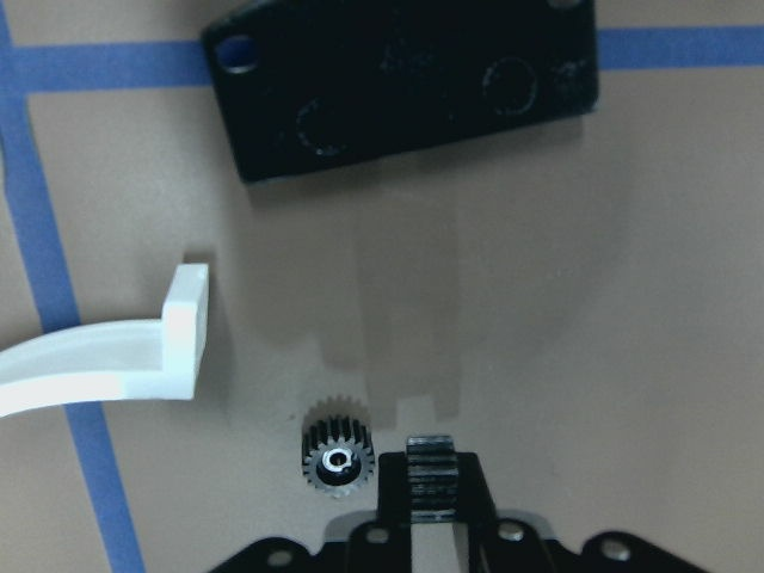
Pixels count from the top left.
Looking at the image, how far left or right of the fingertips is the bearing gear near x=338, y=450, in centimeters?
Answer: left 2.6 centimeters
